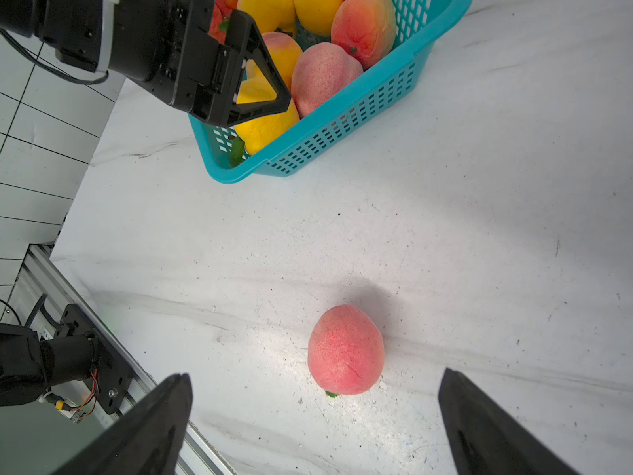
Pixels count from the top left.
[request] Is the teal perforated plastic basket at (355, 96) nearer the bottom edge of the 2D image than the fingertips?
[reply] no
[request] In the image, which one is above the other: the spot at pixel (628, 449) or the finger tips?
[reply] the finger tips
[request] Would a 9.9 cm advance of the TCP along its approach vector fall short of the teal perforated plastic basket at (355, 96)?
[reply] yes
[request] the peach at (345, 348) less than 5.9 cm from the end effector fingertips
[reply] no
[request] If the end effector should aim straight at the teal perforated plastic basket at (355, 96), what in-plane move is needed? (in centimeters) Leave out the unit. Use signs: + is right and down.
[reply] [+3.3, -8.7]
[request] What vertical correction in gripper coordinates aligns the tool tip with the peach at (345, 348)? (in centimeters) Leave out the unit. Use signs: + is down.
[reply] +9.2
